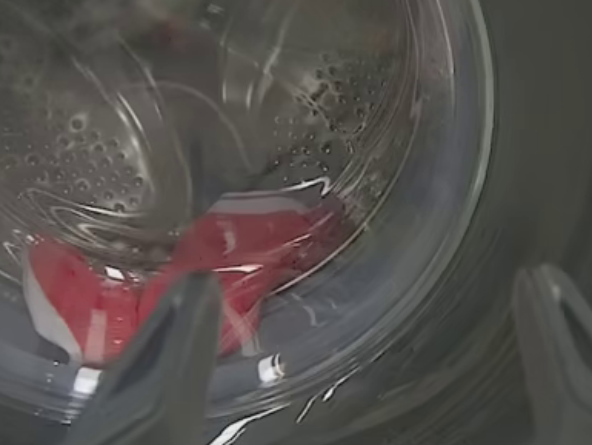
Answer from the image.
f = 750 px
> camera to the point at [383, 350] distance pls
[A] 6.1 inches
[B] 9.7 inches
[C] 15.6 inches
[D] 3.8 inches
C
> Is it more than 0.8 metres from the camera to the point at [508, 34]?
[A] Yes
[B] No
B
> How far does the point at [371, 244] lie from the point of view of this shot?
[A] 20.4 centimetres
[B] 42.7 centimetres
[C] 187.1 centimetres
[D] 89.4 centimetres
B
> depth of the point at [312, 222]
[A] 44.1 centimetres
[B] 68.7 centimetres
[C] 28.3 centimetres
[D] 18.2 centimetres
A
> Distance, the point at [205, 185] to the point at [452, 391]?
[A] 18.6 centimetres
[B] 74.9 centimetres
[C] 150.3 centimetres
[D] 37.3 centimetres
A
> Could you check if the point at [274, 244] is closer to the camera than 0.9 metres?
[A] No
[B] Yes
B
